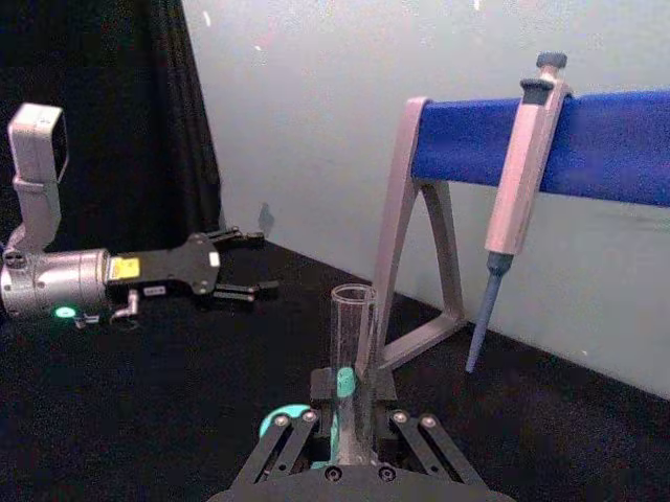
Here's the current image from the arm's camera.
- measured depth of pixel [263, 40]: 28.2 inches
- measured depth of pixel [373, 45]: 21.3 inches
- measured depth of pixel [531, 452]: 12.9 inches
